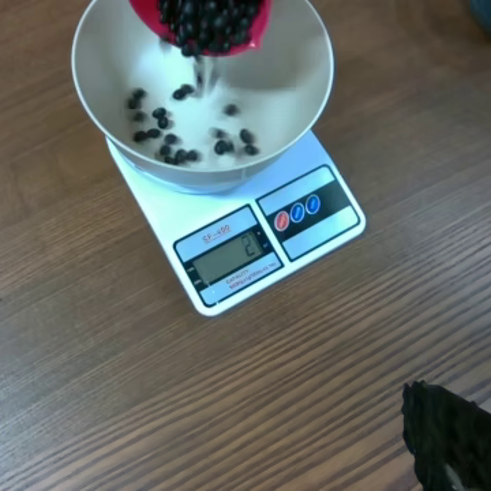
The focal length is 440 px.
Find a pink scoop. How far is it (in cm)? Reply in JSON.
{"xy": [255, 32], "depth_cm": 25.4}
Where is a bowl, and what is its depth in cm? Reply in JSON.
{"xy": [273, 79], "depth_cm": 34.1}
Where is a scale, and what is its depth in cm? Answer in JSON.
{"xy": [246, 233], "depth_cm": 33.5}
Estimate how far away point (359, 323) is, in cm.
34.2
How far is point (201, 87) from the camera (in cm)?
34.6
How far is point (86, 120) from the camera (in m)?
0.378
